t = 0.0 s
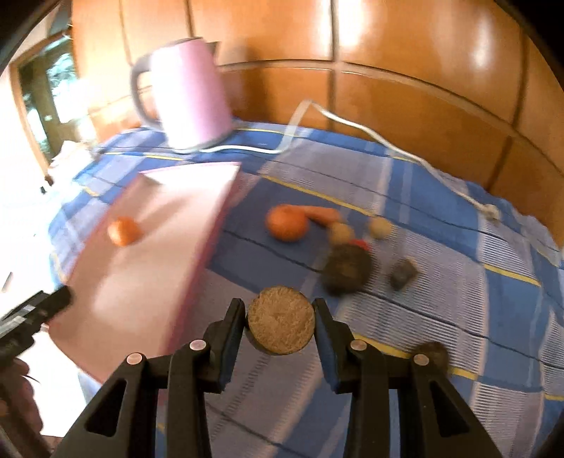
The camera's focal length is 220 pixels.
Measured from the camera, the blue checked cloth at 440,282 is 7 inches away.
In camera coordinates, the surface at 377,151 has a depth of 13 inches.
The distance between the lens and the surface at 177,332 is 6 inches.
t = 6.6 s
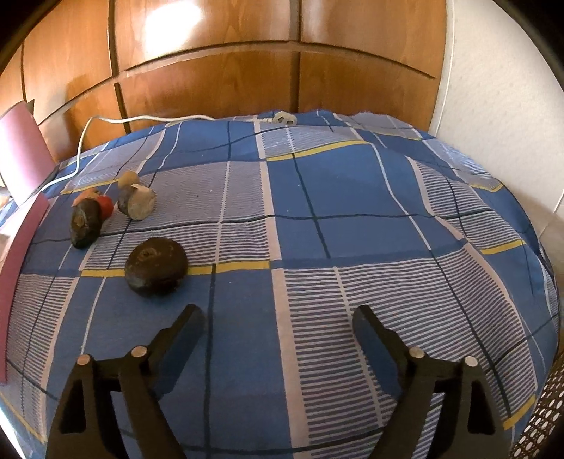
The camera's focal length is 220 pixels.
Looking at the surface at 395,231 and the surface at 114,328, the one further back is the surface at 395,231.
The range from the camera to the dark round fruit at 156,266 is 4 inches.
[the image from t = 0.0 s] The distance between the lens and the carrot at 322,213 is 9 inches.
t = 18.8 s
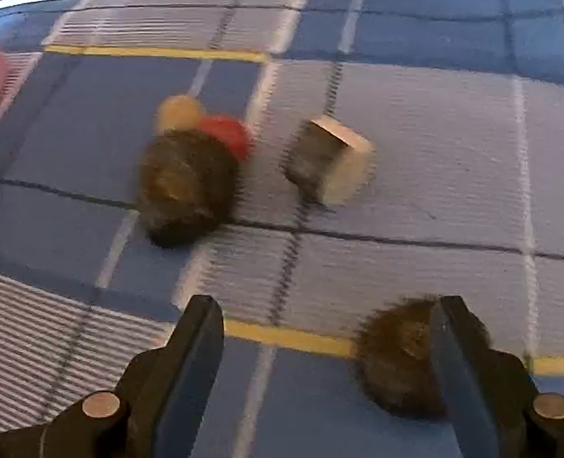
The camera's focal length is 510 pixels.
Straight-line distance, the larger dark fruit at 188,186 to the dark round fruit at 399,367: 4 inches.
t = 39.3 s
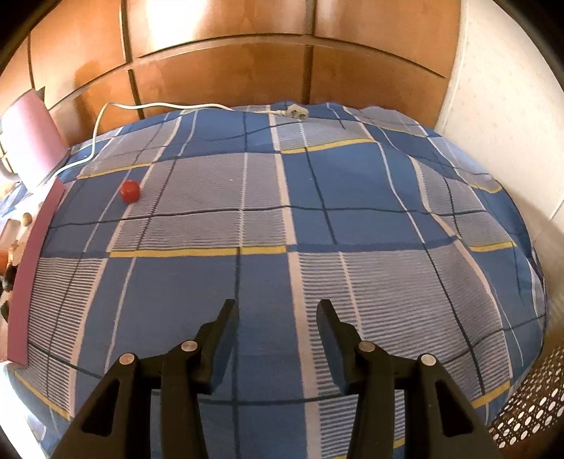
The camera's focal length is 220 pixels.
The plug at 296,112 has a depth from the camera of 12 inches.
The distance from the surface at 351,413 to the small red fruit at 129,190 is 11 inches.
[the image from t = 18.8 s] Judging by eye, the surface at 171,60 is 11 inches from the camera.
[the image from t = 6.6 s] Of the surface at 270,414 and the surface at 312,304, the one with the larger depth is the surface at 312,304.
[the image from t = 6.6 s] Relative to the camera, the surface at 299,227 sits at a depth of 6 inches.
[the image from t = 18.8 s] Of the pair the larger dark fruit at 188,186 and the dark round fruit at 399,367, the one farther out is the larger dark fruit.
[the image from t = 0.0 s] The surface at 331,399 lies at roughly 5 inches from the camera.
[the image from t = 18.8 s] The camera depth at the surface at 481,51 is 10 inches.
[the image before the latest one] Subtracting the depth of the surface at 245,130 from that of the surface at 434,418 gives -3 inches.
